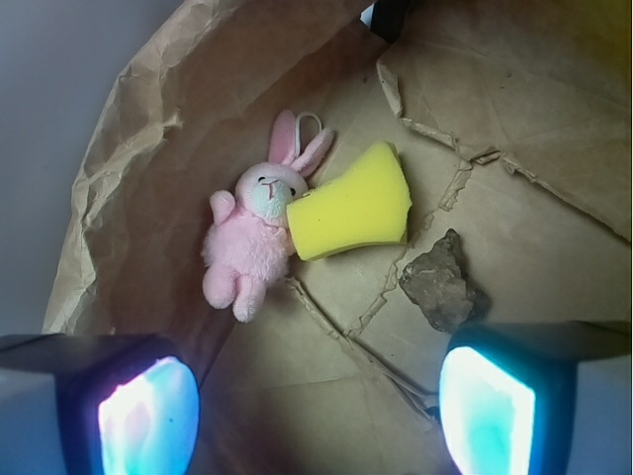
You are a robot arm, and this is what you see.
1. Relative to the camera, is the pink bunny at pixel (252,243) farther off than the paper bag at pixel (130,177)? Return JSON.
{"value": true}
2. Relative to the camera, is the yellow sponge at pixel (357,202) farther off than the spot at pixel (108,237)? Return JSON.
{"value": true}
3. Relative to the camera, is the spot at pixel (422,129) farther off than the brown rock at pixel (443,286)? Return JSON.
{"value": true}
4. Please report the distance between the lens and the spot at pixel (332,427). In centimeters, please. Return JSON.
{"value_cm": 15.6}
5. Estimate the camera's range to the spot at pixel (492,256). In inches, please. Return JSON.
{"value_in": 5.4}
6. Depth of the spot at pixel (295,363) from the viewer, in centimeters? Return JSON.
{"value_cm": 16.9}
